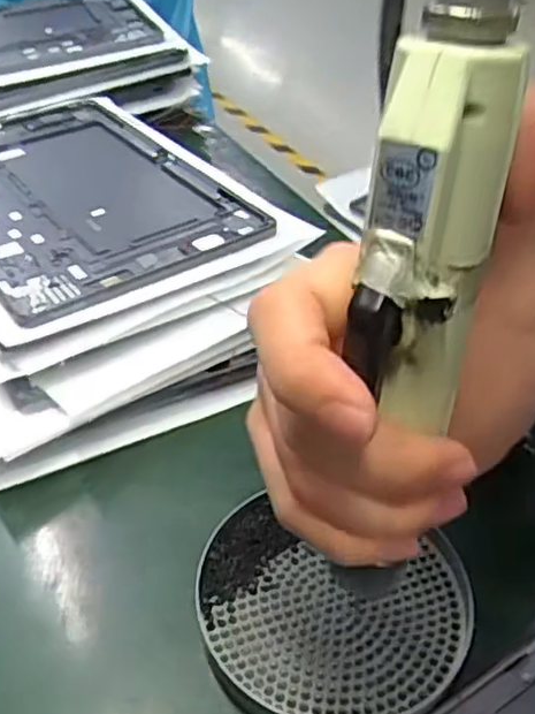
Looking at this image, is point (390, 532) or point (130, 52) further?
point (130, 52)

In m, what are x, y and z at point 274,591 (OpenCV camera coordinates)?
(0.003, 0.103, 0.326)

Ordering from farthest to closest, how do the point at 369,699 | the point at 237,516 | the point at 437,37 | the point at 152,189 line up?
the point at 152,189 > the point at 237,516 > the point at 369,699 > the point at 437,37

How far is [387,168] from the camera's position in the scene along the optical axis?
0.173m

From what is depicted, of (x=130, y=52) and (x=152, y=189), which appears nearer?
(x=152, y=189)

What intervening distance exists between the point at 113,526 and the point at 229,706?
0.340 feet

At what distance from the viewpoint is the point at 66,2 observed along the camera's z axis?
721 millimetres

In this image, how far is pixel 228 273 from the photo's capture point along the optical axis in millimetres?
423

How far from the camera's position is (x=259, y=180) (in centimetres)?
61.6

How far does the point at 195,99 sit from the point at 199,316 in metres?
0.321

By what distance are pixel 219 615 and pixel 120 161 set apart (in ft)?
1.087

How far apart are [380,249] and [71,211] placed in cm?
33.1

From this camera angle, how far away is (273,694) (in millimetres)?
293

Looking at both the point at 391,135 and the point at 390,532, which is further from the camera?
the point at 390,532

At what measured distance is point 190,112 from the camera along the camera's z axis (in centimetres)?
66.4

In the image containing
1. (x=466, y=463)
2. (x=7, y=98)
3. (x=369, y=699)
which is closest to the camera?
(x=466, y=463)

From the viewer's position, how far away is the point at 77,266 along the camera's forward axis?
1.362 feet

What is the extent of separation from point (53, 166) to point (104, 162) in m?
0.035

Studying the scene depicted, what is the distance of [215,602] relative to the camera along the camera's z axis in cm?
32.0

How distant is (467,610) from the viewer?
0.317 m

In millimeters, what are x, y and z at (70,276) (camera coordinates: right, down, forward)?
(-111, -45, 411)

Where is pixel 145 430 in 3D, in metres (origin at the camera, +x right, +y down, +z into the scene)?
(-0.067, 0.040, 0.401)

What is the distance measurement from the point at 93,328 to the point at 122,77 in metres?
0.331
